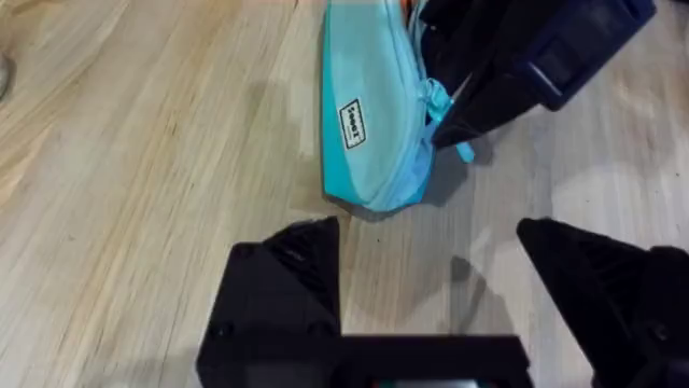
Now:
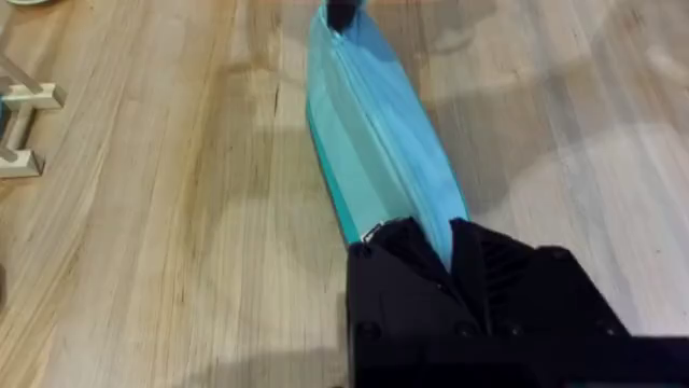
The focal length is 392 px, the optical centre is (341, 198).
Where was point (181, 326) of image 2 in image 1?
[167, 151]
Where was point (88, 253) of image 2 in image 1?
[97, 73]
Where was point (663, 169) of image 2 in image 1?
[610, 143]
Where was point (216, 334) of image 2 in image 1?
[197, 165]
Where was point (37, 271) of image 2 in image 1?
[46, 74]
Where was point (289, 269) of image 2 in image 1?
[273, 133]
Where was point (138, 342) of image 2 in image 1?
[125, 153]
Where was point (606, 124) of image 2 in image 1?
[575, 97]
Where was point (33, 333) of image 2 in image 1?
[32, 122]
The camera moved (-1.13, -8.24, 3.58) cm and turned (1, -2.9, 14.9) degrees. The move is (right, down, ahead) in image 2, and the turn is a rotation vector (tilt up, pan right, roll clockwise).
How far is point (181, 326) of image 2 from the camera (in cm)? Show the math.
Match in image 1: (167, 151)
Lens distortion: small
Without the rotation = (167, 151) rotated by (-1, 2.9, -14.9) degrees = (185, 202)
Shift in y = 202 - 326 = -124 px
Pixels from centre = 202 - 198 = 4 px
Depth = (focal length × move down - pixels from centre × move ahead) / shift = (392 × (-8.24) - 4 × 3.58) / (-124) = (-3230.08 - 14.32) / (-124) = -3244.4 / (-124) = 26.2 cm
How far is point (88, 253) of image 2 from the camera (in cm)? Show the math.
Match in image 1: (97, 73)
Lens distortion: small
Without the rotation = (97, 73) rotated by (-1, 2.9, -14.9) degrees = (102, 146)
Shift in y = 146 - 253 = -107 px
Pixels from centre = 146 - 198 = -52 px
Depth = (focal length × move down - pixels from centre × move ahead) / shift = (392 × (-8.24) - (-52) × 3.58) / (-107) = (-3230.08 - (-186.16)) / (-107) = -3043.92 / (-107) = 28.4 cm
